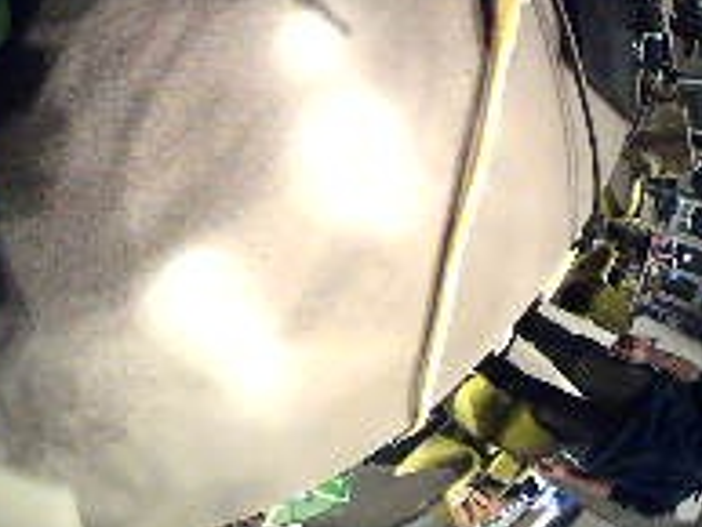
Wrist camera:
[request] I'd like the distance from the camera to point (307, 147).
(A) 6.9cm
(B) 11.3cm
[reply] A
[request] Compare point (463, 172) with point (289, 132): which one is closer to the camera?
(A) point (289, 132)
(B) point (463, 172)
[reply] A
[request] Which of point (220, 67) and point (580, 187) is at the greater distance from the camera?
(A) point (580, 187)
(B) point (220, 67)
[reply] A
